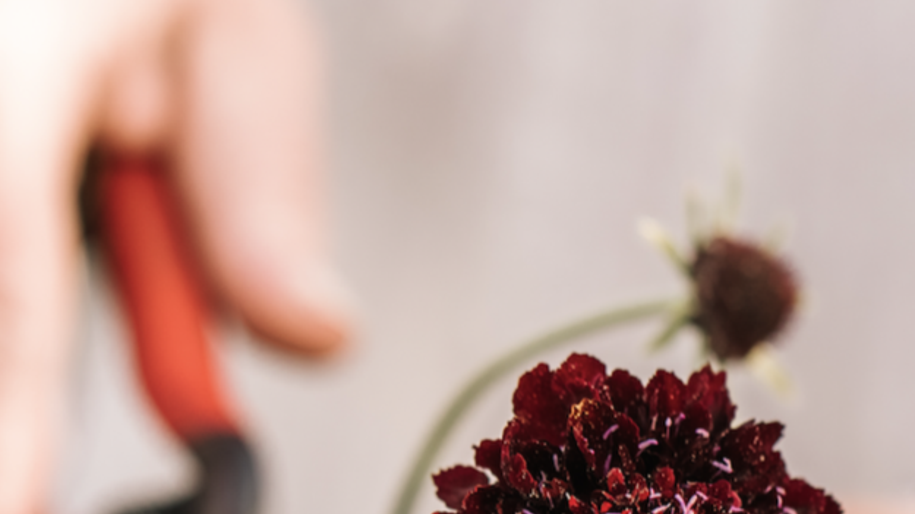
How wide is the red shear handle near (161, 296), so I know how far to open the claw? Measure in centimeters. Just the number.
1.5
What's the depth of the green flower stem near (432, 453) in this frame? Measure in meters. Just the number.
0.250
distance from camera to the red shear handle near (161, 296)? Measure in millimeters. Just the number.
390
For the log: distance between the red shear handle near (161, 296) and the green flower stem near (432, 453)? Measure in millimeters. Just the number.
150
